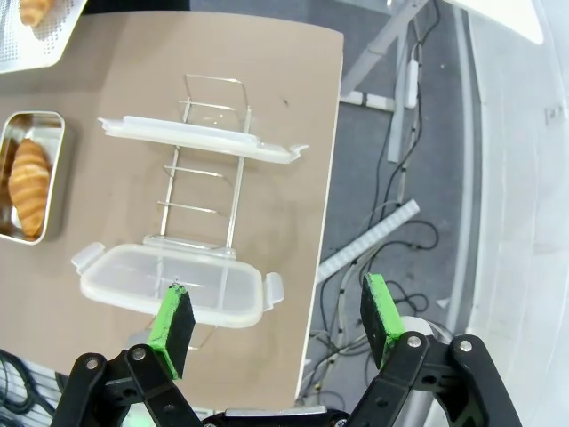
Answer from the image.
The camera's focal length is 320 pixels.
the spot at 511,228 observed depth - 1.14 meters.
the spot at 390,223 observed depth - 1.32 meters.
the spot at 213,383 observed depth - 0.40 meters.
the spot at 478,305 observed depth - 1.29 meters.
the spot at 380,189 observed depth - 1.34 meters.
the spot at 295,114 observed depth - 0.44 meters.
